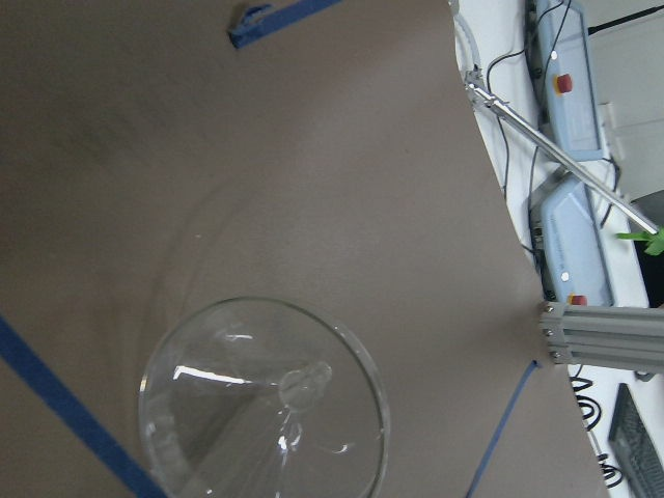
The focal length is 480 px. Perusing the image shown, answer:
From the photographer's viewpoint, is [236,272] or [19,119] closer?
[19,119]

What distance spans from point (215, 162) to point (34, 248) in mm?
100

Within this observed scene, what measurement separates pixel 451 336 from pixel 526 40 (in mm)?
659

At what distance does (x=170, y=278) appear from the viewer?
0.25 meters

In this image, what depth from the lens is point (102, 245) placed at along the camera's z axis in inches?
8.95

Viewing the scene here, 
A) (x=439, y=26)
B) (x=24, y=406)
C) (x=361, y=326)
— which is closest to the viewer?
(x=24, y=406)

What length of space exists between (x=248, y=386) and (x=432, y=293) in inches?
6.52

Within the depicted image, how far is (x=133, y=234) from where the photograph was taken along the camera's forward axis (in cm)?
23.7

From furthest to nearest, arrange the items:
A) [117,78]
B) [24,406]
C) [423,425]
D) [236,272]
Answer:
[423,425]
[236,272]
[117,78]
[24,406]

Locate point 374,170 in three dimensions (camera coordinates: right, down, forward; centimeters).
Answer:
(3.0, -5.7, 34.4)

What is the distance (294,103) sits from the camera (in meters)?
0.31

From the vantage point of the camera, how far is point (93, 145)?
0.23 metres

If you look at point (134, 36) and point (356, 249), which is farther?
point (356, 249)

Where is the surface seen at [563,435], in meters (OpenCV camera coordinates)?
(0.227, 0.181, 0.471)

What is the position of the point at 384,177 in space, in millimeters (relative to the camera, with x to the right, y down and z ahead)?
(38, -53, 349)

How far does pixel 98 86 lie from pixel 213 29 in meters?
0.08

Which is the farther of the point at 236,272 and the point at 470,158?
the point at 470,158

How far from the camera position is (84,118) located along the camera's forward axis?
226 mm

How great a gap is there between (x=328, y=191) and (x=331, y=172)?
0.01 metres

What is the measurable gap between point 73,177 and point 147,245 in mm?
46

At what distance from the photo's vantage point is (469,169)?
1.351 ft

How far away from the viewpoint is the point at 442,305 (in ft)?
1.23

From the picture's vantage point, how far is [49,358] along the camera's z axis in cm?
20.9
